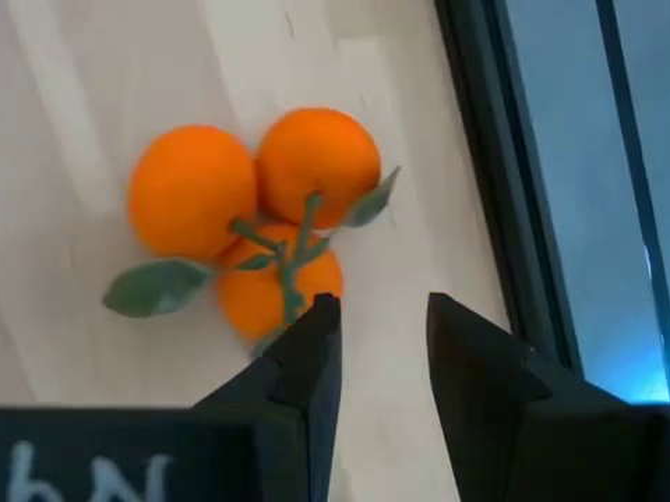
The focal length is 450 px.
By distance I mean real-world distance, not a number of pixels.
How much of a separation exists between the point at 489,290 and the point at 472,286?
1.0 cm

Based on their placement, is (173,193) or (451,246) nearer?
(173,193)

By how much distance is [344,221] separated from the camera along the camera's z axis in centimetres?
16.1

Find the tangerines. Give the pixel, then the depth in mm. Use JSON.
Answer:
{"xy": [247, 209], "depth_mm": 148}

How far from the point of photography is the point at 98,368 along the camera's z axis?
157 mm

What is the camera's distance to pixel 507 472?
0.063 metres

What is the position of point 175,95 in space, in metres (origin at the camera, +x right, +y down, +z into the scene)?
(-0.059, -0.057, 0.164)

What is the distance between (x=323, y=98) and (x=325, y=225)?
0.060 m

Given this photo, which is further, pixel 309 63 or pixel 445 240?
pixel 445 240

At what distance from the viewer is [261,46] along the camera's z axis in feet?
0.577

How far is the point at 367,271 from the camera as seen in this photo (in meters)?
0.196

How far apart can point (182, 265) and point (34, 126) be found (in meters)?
0.070

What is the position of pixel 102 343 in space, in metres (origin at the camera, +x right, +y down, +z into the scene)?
(-0.082, 0.033, 0.157)

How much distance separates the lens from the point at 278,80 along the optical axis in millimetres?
179

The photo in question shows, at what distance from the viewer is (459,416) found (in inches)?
3.07

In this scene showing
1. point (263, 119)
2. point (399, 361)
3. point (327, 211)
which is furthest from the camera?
point (399, 361)

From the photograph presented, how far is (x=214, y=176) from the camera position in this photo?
0.456 ft

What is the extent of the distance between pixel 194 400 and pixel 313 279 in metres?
0.068
